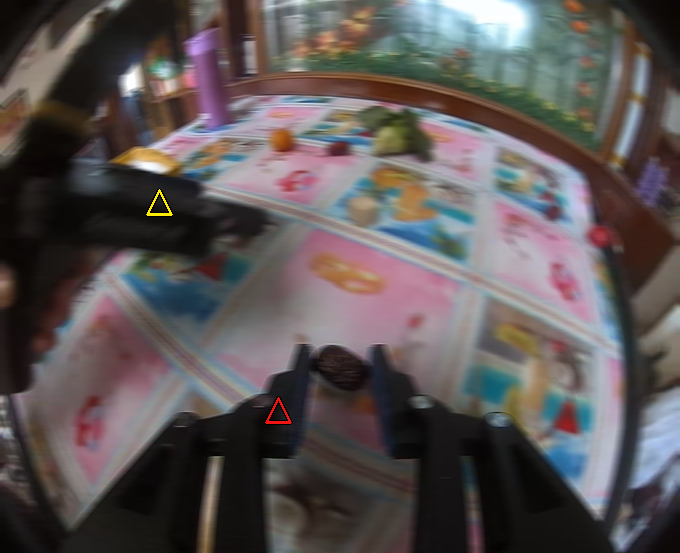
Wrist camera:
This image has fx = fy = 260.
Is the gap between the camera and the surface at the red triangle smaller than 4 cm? No
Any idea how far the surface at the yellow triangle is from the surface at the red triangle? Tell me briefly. It comes to 8 cm.
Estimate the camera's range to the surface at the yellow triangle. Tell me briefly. Around 7 cm.
